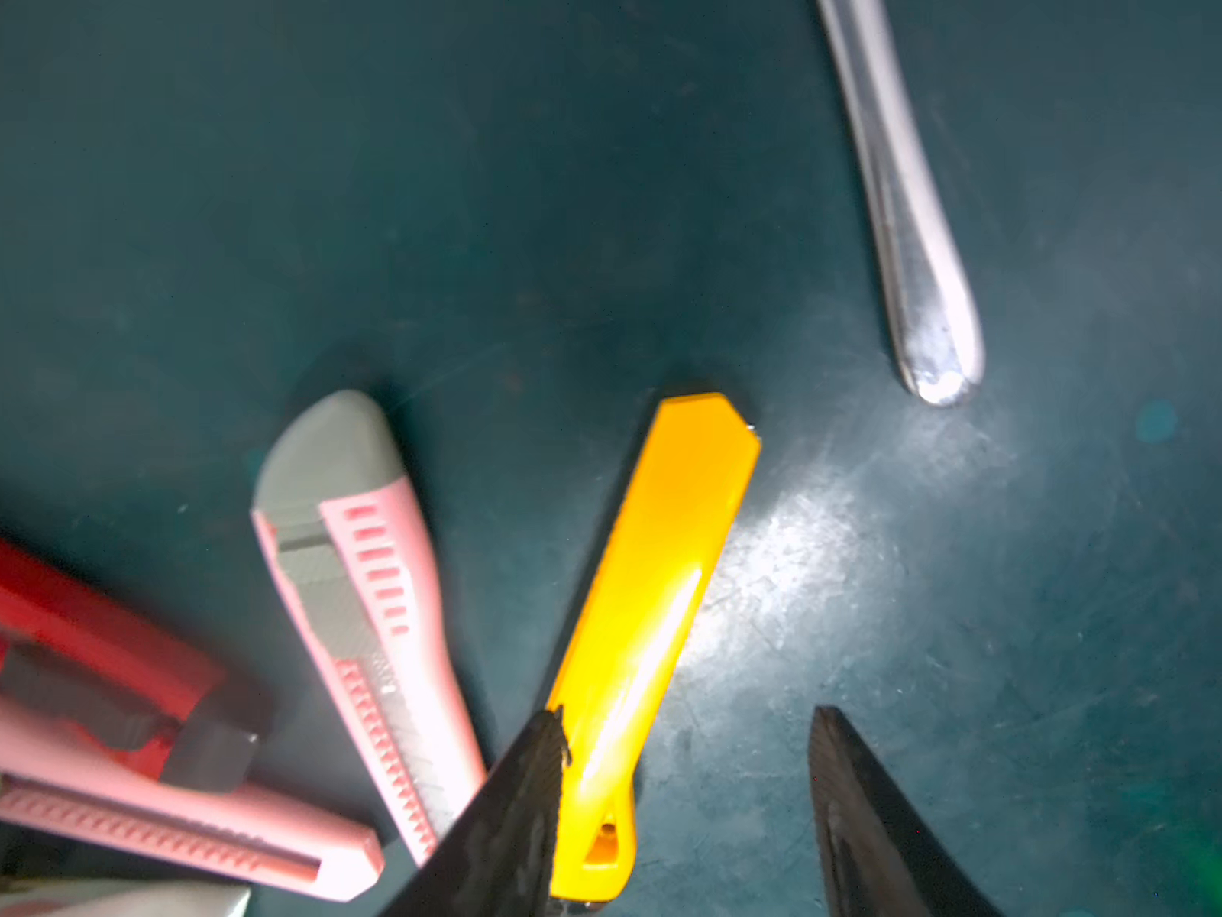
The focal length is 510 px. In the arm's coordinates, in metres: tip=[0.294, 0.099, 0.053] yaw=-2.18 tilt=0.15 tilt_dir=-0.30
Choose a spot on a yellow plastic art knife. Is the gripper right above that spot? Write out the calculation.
Yellow plastic art knife: pixel (701, 447)
Spot straight below the gripper: (679, 633)
Error right in the picture ≈ 0.004 m
Error up in the picture ≈ 0.043 m
Picture right, in the arm's axes = (cos(yaw), sin(yaw)) = (cos(-2.18), sin(-2.18)) = (-0.572, -0.820)
Picture up, in the arm's axes = (-sin(yaw), cos(yaw)) = (0.820, -0.572)
Move = error right × picture right + error up × picture up = 0.004 × (-0.572, -0.820) + 0.043 × (0.820, -0.572) = (0.033, -0.028) m
Goal = tip + move = (0.294, 0.099) + (0.033, -0.028) = (0.327, 0.071) m
Distance to move = √(0.033² + (-0.028)²) = 0.043 m
Lined up (within 0.02 m)? 0.043 ≥ 0.02, so no
